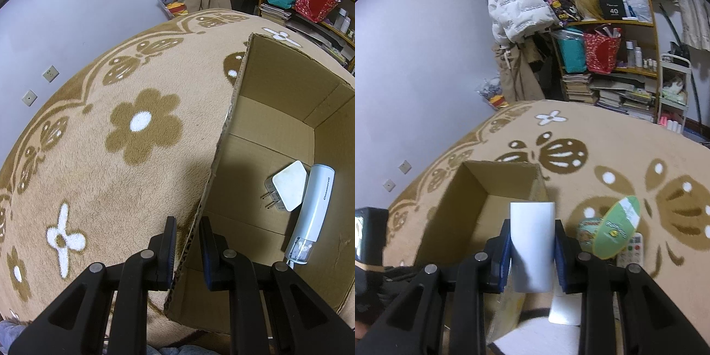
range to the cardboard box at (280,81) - 148 mm
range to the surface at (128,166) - 208 mm
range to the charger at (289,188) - 156 mm
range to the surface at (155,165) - 203 mm
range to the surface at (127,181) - 204 mm
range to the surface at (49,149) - 242 mm
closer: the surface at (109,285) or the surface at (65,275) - the surface at (109,285)
